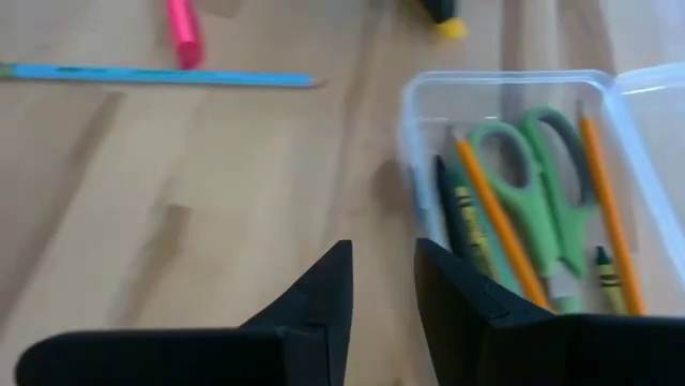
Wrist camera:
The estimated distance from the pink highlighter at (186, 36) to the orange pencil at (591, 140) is 24.3 cm.
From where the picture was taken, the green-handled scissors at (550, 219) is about 18.9 cm away.
